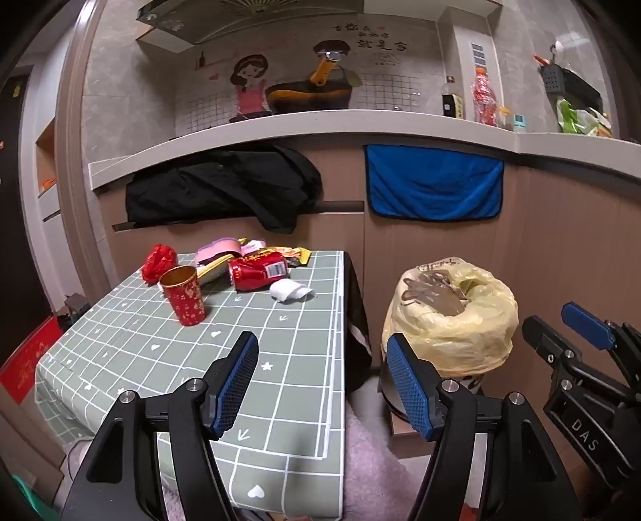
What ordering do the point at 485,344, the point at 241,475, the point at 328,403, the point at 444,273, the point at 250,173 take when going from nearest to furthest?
1. the point at 241,475
2. the point at 328,403
3. the point at 485,344
4. the point at 444,273
5. the point at 250,173

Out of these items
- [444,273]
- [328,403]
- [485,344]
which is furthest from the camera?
[444,273]

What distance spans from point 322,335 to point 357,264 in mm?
318

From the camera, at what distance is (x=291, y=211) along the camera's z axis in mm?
540

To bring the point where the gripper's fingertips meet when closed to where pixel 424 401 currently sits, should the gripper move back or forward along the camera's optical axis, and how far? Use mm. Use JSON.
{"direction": "back", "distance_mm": 64}

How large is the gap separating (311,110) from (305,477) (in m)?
0.85

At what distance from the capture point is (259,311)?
38.9 cm

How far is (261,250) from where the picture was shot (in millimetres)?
531

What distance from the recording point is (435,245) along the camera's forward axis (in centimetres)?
57.2

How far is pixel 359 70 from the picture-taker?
2.695 ft

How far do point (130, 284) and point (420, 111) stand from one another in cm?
125.5

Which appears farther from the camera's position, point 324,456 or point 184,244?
point 184,244

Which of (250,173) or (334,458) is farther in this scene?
(250,173)

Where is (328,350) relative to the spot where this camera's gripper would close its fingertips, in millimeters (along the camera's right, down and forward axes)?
(9, 68, 175)

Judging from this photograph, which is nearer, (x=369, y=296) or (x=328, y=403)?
(x=328, y=403)

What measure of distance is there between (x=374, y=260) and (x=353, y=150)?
10.77 inches

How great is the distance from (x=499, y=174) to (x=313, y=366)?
0.60 m

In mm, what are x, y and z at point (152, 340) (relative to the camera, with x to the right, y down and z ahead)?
(-274, 113, 319)

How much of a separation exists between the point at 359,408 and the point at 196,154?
88.2 cm

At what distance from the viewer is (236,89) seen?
904 mm

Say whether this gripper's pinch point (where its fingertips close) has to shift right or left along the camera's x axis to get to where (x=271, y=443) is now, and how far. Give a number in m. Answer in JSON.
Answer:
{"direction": "left", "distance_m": 0.047}

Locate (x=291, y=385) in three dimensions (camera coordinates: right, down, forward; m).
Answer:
(-0.034, 0.130, 0.257)

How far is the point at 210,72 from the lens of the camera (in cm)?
85.5

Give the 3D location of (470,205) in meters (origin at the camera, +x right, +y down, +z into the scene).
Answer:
(0.358, -0.156, 0.503)

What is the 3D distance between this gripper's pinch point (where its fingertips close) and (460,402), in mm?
82

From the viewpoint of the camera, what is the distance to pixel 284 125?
468mm

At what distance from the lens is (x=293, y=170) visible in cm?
51.0
